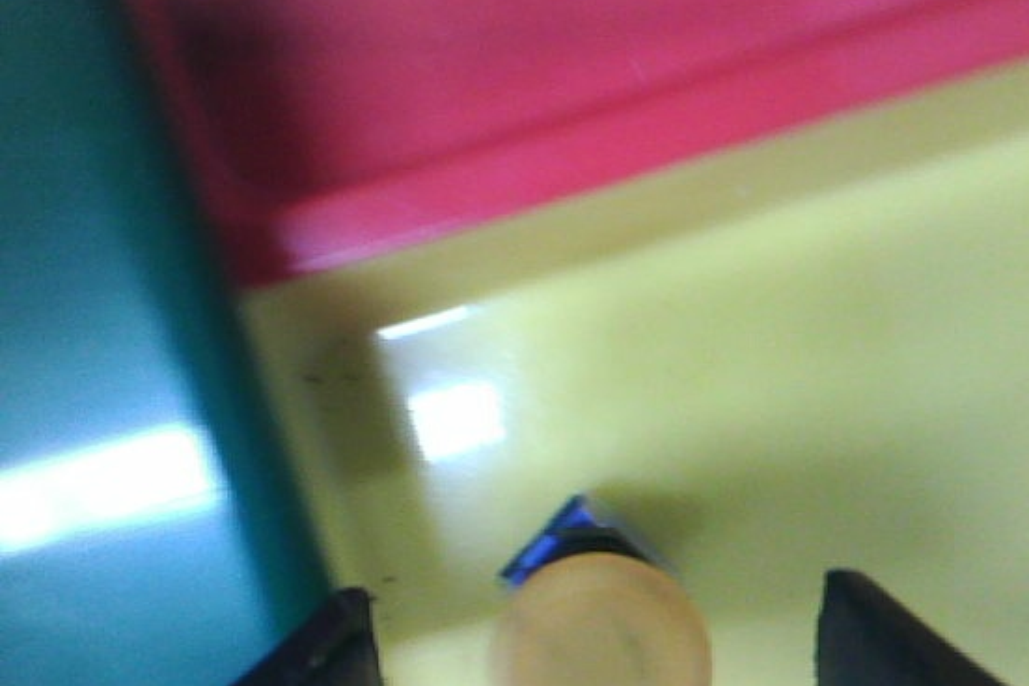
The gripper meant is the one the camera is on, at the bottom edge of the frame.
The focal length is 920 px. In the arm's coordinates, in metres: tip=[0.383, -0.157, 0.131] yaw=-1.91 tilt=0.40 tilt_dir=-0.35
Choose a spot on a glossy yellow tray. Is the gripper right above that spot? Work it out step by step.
Glossy yellow tray: pixel (880, 340)
Spot straight below the gripper: (611, 600)
Offset right in the picture ~ 0.068 m
Offset up in the picture ~ 0.050 m
Picture right, in the arm's axes = (cos(yaw), sin(yaw)) = (cos(-1.91), sin(-1.91)) = (-0.333, -0.943)
Picture up, in the arm's axes = (-sin(yaw), cos(yaw)) = (0.943, -0.333)
Move = offset right * picture right + offset up * picture up = 0.068 * (-0.333, -0.943) + 0.050 * (0.943, -0.333) = (0.025, -0.081) m
Goal = tip + move = (0.383, -0.157) + (0.025, -0.081) = (0.408, -0.238) m
Distance to move = sqrt(0.025**2 + (-0.081)**2) = 0.085 m
Lined up (within 0.02 m)? 0.085 >= 0.02, so no
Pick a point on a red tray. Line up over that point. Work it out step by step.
Red tray: pixel (362, 116)
Spot straight below the gripper: (611, 600)
Offset right in the picture ~ -0.056 m
Offset up in the picture ~ 0.105 m
Picture right, in the arm's axes = (cos(yaw), sin(yaw)) = (cos(-1.91), sin(-1.91)) = (-0.333, -0.943)
Picture up, in the arm's axes = (-sin(yaw), cos(yaw)) = (0.943, -0.333)
Move = offset right * picture right + offset up * picture up = -0.056 * (-0.333, -0.943) + 0.105 * (0.943, -0.333) = (0.118, 0.018) m
Goal = tip + move = (0.383, -0.157) + (0.118, 0.018) = (0.501, -0.139) m
Distance to move = sqrt(0.118**2 + 0.018**2) = 0.119 m
Lined up already (within 0.02 m)? 0.119 >= 0.02, so no
